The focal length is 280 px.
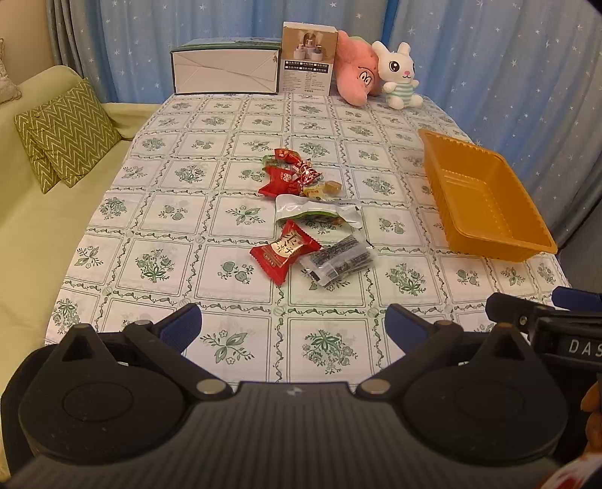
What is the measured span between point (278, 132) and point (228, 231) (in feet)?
0.865

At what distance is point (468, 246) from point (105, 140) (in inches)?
53.24

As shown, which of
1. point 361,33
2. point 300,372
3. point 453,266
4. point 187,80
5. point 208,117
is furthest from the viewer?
point 361,33

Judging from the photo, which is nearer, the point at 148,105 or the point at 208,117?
the point at 208,117

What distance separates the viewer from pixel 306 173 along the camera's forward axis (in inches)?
16.69

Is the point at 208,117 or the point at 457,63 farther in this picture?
the point at 457,63

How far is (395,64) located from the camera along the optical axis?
58.4cm

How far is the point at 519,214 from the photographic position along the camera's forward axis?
15.17 inches

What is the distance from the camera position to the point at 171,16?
2.534ft

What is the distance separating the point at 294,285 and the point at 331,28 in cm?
65.8

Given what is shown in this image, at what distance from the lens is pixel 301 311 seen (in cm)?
29.2

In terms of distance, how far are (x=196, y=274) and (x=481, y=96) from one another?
109.8 cm

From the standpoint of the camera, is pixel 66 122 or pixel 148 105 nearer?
pixel 66 122

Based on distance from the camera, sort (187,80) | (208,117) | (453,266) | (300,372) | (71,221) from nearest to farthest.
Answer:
(300,372) → (453,266) → (208,117) → (187,80) → (71,221)

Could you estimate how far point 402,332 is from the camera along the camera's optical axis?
114mm

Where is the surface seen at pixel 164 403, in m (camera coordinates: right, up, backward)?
(-0.029, -0.037, -0.050)

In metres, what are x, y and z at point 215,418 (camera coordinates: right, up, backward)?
(-0.016, -0.038, -0.049)

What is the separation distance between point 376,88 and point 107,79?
4.181ft

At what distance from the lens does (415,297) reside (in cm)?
31.0

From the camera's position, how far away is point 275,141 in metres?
0.501

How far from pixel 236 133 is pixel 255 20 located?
25.96 inches

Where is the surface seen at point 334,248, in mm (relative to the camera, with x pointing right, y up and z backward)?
(47, -12, -323)

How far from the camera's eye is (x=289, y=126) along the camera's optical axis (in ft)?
1.757
